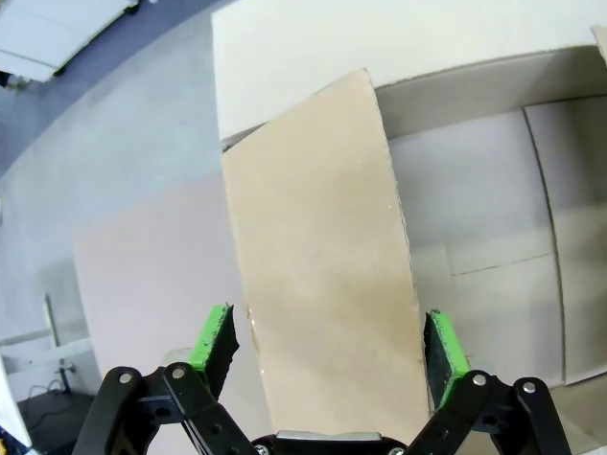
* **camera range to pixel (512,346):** 247 millimeters.
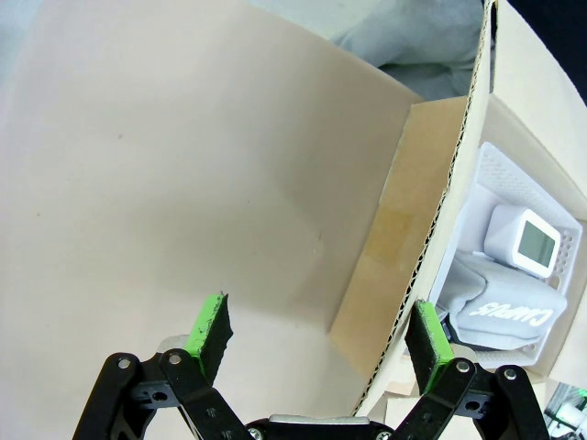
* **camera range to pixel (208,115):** 254 millimeters.
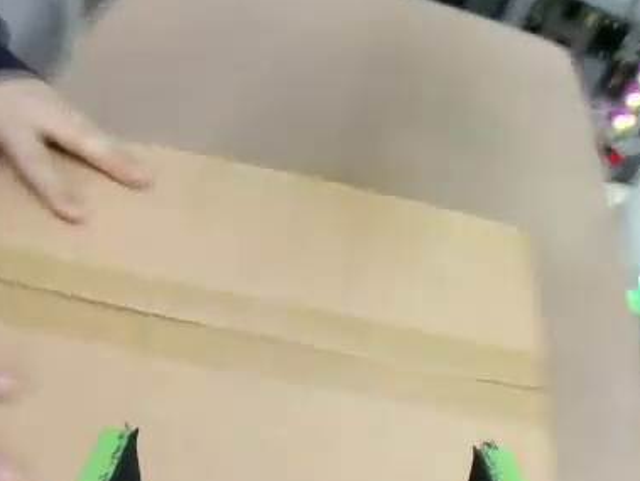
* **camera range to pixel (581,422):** 430 millimeters.
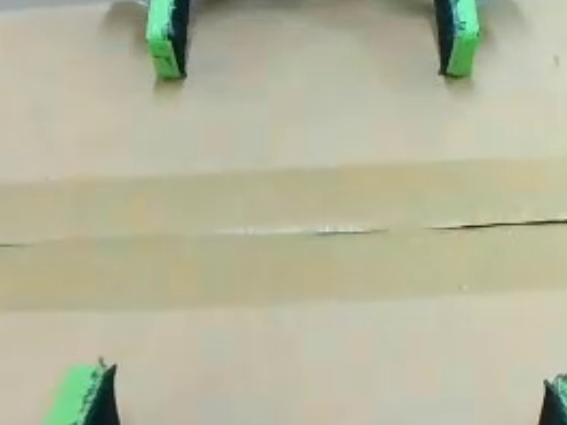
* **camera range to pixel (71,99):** 239 millimeters.
